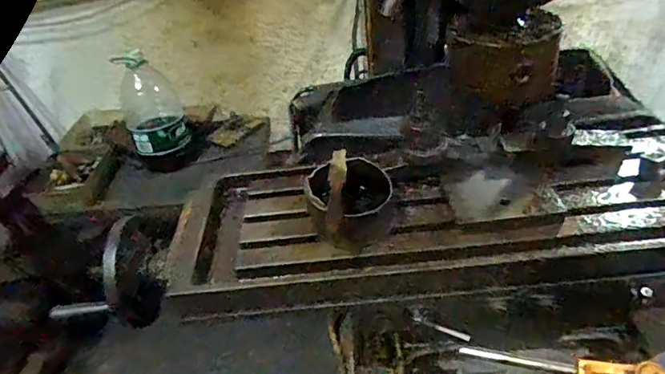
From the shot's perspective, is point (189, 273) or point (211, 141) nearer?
point (189, 273)

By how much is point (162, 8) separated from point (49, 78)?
51.1 cm

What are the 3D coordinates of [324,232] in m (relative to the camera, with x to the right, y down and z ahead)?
(-0.010, 0.056, 0.599)

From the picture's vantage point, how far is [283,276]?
0.58m

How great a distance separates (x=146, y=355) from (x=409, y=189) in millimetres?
1221

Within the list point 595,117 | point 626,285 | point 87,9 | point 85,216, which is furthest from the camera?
point 87,9

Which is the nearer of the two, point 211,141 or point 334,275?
point 334,275

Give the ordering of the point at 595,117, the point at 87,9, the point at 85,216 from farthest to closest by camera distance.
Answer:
the point at 87,9 → the point at 85,216 → the point at 595,117

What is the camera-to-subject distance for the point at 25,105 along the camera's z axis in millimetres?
1831

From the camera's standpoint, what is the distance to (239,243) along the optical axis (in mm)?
630

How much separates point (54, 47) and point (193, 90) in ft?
1.68

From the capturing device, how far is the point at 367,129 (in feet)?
2.56

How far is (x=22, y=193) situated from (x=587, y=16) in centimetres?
192.5

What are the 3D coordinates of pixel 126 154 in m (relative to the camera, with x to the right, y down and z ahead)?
(-0.672, -0.106, 1.592)

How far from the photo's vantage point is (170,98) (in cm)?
153.4

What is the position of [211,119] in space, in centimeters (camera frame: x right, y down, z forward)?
(-40.8, -22.5, 163.7)

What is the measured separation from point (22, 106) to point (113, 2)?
52.3 cm

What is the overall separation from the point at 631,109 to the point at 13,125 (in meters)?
1.98

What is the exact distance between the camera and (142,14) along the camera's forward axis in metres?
1.79

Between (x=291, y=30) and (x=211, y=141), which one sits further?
(x=291, y=30)

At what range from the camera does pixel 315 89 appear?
918mm

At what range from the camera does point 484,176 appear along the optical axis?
0.63m

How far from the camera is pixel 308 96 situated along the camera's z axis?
92.2cm
